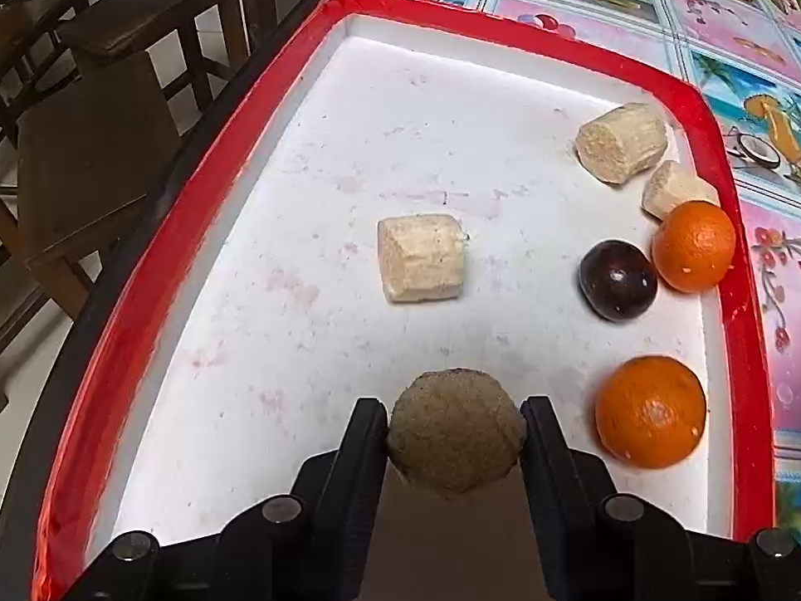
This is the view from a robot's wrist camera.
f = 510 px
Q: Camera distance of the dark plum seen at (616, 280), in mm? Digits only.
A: 171
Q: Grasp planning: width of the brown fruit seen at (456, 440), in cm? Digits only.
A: 3.0
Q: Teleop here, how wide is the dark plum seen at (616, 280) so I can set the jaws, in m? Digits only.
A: 0.030
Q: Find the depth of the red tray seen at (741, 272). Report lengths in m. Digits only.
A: 0.181
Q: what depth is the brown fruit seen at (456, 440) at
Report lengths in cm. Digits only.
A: 10.5
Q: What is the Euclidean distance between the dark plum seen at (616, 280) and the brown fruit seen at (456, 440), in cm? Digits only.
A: 9.3
